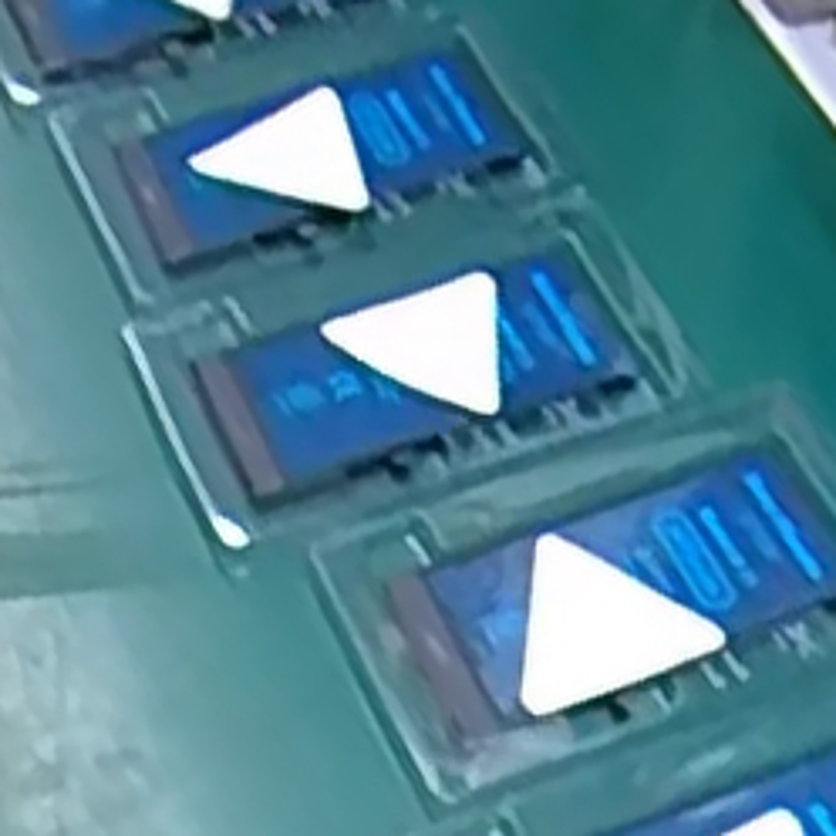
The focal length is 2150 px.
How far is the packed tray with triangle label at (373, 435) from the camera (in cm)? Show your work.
Opposite edges: (161, 446), (641, 277)
Actual size ≈ 12.4 cm
Size in pixels = sqrt((641 - 161)^2 + (446 - 277)^2) = 509 px
Distance from the camera = focal length * actual size / size in pixels = 2150 * 12.4 / 509 = 52.4 cm
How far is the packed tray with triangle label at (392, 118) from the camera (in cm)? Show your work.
Opposite edges: (88, 219), (500, 85)
Actual size ≈ 11.5 cm
Size in pixels = sqrt((500 - 88)^2 + (219 - 85)^2) = 433 px
Distance from the camera = focal length * actual size / size in pixels = 2150 * 11.5 / 433 = 57.1 cm
